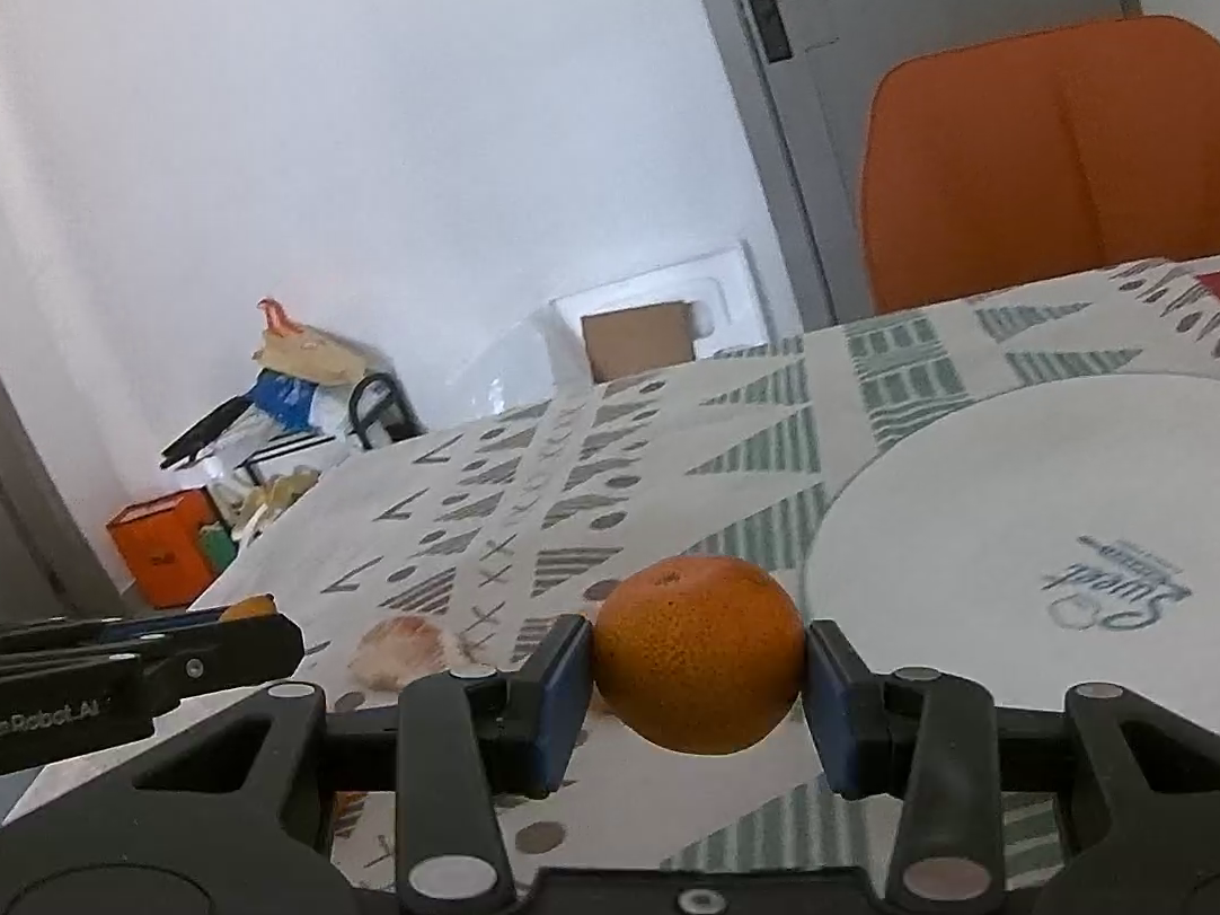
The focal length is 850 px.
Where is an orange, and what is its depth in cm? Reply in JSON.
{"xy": [699, 643], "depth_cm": 12.4}
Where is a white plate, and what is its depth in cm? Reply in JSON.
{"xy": [1187, 542], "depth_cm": 27.2}
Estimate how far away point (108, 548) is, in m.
2.336
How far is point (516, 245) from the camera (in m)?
1.853
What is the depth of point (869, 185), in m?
0.738
